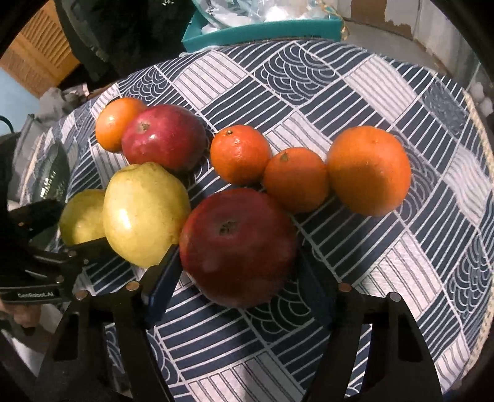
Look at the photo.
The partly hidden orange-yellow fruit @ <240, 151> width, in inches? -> 1.7in
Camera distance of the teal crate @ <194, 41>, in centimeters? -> 29.1cm
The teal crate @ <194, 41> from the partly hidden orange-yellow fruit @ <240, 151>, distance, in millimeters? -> 360mm
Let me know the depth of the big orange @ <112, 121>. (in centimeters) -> 14.5cm
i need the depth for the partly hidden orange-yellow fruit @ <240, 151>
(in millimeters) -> 124mm
